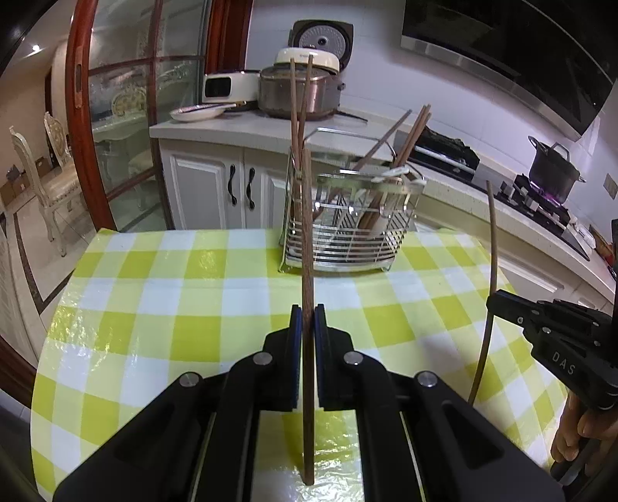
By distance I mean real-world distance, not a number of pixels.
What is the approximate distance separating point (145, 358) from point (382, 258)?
0.32m

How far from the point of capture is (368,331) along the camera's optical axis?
262mm

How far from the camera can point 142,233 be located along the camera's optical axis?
0.34 metres

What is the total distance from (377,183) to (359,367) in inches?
7.56

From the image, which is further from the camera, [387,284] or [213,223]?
[213,223]

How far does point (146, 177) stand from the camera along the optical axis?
2.644ft

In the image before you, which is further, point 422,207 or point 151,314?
point 422,207

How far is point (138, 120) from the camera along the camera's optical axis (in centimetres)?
65.4

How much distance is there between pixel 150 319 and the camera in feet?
0.75

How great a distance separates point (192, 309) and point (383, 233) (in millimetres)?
247

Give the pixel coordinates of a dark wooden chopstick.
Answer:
(306,239)

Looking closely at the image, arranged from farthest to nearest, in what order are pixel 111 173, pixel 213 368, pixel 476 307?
pixel 111 173
pixel 476 307
pixel 213 368

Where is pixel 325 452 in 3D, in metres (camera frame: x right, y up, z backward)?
(0.015, -0.175, -0.156)

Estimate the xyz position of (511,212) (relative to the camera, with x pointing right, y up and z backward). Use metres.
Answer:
(0.475, 0.098, -0.401)

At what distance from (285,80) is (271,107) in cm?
10.4

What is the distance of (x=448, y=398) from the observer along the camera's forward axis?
55 millimetres

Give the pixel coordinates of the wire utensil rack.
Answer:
(347, 228)

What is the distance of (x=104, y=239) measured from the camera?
0.31 meters

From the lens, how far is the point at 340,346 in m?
0.09
